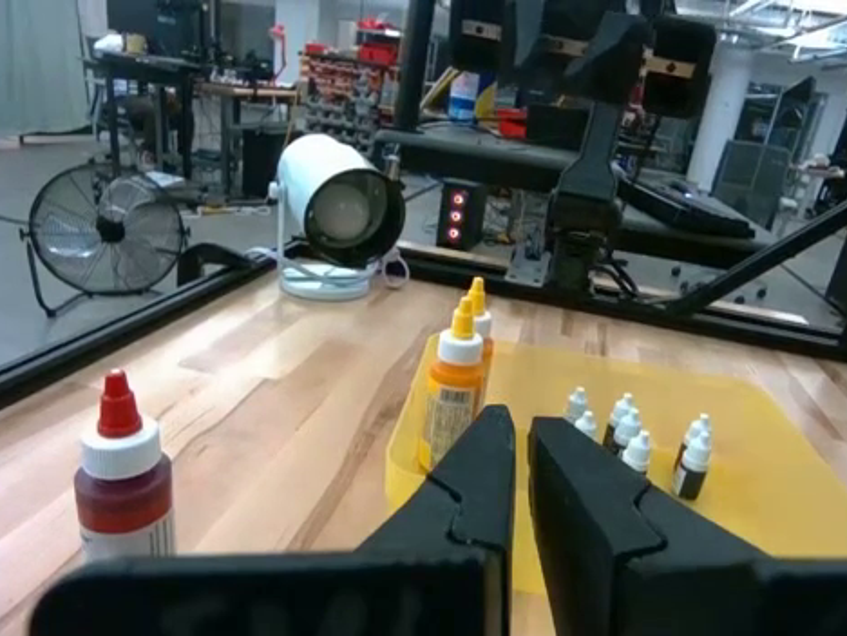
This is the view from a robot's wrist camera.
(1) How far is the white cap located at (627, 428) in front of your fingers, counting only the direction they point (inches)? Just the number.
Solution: 9.8
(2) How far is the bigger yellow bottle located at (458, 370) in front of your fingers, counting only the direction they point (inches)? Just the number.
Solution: 8.7
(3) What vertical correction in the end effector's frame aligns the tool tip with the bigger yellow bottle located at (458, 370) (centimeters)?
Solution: 8.4 down
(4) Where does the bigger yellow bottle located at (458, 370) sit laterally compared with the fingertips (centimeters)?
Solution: 2.0 left
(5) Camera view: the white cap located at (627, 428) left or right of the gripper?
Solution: right
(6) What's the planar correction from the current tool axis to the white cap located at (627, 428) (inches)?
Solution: 3.6 right, 5.4 down
